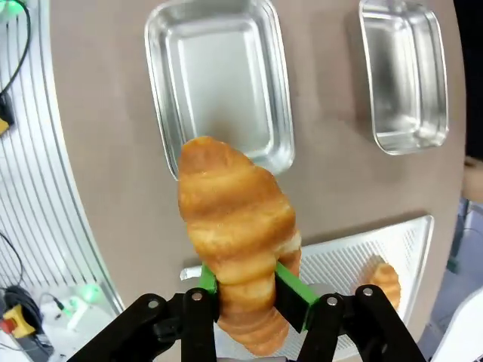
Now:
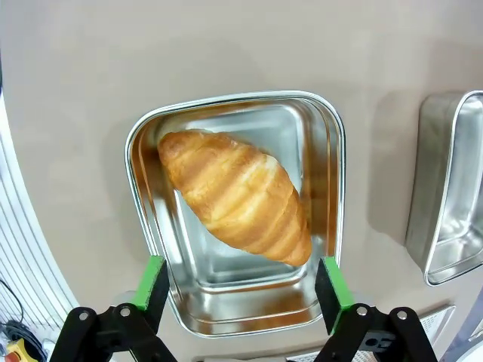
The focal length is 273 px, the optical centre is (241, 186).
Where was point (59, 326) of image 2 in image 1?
[58, 282]
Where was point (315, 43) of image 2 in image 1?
out of view
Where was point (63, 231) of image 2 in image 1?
[82, 126]
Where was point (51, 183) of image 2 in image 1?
[80, 86]
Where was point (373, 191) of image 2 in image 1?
[320, 82]
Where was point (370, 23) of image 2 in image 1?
out of view
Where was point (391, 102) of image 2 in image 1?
[323, 19]
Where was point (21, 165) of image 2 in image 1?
[56, 76]
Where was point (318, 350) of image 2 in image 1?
hidden
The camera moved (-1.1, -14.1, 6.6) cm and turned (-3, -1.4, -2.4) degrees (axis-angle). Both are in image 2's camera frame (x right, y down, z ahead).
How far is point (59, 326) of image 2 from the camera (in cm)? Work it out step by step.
Match in image 1: (58, 282)
Lens distortion: too large to triangulate
Depth by eye ≈ 46.6 cm
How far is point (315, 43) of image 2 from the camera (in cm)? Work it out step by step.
Match in image 1: out of view, so can't triangulate
Depth by eye ≈ 17.9 cm
